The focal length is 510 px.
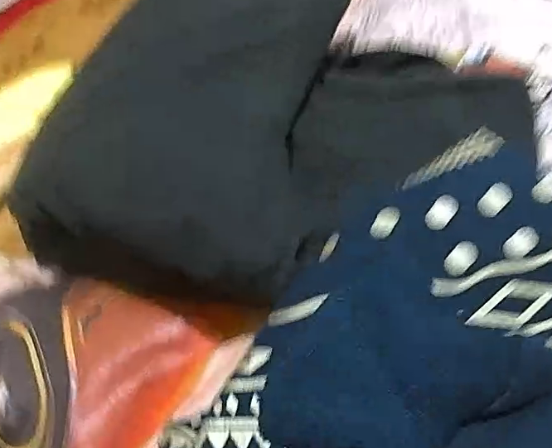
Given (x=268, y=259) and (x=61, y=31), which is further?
(x=61, y=31)

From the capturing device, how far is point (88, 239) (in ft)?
0.841

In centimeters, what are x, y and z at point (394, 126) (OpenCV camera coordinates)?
(5.9, -5.3, 26.2)

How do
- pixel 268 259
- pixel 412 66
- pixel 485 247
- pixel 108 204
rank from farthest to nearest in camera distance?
pixel 412 66 → pixel 108 204 → pixel 268 259 → pixel 485 247

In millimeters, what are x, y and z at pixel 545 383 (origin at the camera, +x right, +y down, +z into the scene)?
(77, 44, 126)

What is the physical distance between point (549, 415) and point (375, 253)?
2.86 inches

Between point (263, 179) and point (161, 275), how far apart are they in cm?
7.4

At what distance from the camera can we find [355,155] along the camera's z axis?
24.0 centimetres

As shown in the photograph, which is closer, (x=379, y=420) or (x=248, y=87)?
(x=379, y=420)

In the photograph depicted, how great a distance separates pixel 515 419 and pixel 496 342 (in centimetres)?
2.3

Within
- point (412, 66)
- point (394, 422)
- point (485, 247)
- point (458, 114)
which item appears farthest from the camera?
point (412, 66)

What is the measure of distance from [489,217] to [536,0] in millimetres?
303

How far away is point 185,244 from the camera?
21.8cm

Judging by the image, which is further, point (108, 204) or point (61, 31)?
point (61, 31)

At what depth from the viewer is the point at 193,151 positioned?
0.753 ft

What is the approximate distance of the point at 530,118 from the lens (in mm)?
255

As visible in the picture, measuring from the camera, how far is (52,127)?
0.281 m

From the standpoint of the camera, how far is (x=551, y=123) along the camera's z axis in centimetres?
26.4

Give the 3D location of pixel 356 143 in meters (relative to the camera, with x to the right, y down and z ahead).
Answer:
(0.038, -0.040, 0.249)

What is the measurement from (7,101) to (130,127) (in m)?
0.192

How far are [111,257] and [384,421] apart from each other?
0.187 metres

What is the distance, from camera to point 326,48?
298mm

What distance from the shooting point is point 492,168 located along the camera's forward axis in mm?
168
